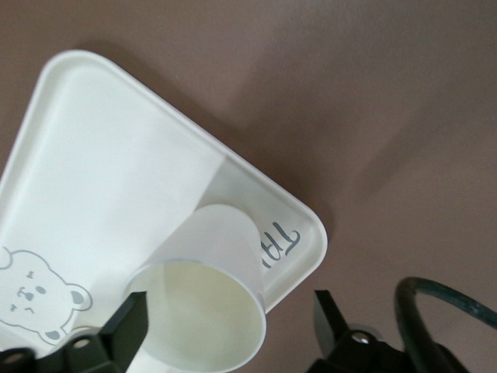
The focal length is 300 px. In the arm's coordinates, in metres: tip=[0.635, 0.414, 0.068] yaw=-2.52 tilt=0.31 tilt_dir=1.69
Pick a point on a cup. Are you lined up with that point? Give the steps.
Cup: at (203, 302)
Where the gripper would land: (235, 280)
Error right in the picture ~ -0.018 m
Error up in the picture ~ -0.013 m
Picture right, in the arm's axes = (cos(yaw), sin(yaw)) = (cos(-2.52), sin(-2.52)) = (-0.813, -0.582)
Picture up, in the arm's axes = (-sin(yaw), cos(yaw)) = (0.582, -0.813)
Move = error right * picture right + error up * picture up = -0.018 * (-0.813, -0.582) + (-0.013) * (0.582, -0.813) = (0.007, 0.021) m
Target = tip + move = (0.635, 0.414) + (0.007, 0.021) = (0.642, 0.435) m
Distance to move = sqrt(0.007**2 + 0.021**2) = 0.022 m
Lined up (within 0.02 m)? 0.022 >= 0.02, so no
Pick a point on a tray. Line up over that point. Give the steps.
Tray: at (101, 155)
Where the gripper would land: (235, 280)
Error right in the picture ~ -0.105 m
Error up in the picture ~ 0.060 m
Picture right, in the arm's axes = (cos(yaw), sin(yaw)) = (cos(-2.52), sin(-2.52)) = (-0.813, -0.582)
Picture up, in the arm's axes = (-sin(yaw), cos(yaw)) = (0.582, -0.813)
Move = error right * picture right + error up * picture up = -0.105 * (-0.813, -0.582) + 0.060 * (0.582, -0.813) = (0.120, 0.012) m
Target = tip + move = (0.635, 0.414) + (0.120, 0.012) = (0.755, 0.426) m
Distance to move = sqrt(0.120**2 + 0.012**2) = 0.121 m
Lined up already (within 0.02 m)? 0.121 >= 0.02, so no
